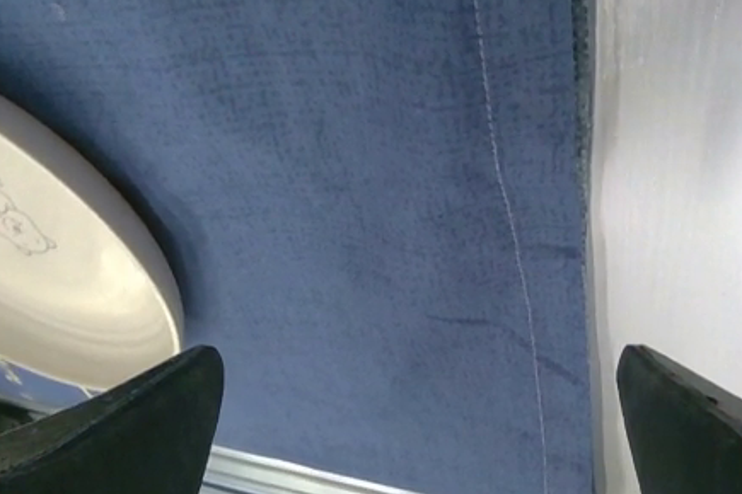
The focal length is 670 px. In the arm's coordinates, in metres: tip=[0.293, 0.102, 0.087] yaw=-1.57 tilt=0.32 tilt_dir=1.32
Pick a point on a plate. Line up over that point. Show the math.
Plate: at (19, 251)
Where the gripper would land: (492, 174)
Offset right in the picture ≈ -0.225 m
Offset up in the picture ≈ -0.103 m
Picture right, in the arm's axes = (cos(yaw), sin(yaw)) = (cos(-1.57), sin(-1.57)) = (0.001, -1.000)
Picture up, in the arm's axes = (-sin(yaw), cos(yaw)) = (1.000, 0.001)
Move = offset right · picture right + offset up · picture up = -0.225 · (0.001, -1.000) + (-0.103) · (1.000, 0.001) = (-0.103, 0.225) m
New position = tip + move = (0.293, 0.102) + (-0.103, 0.225) = (0.190, 0.327) m
Length of the move = √((-0.103)² + 0.225²) = 0.247 m
Lined up before the move (within 0.02 m)? 0.247 ≥ 0.02, so no
